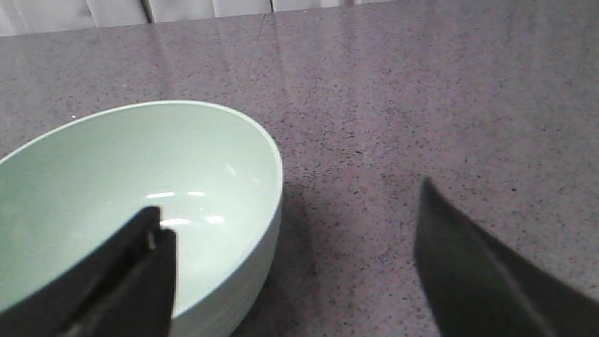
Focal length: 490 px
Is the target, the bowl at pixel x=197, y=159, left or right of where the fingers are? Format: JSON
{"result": "left"}
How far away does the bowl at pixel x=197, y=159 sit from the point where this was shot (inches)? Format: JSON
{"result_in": 14}
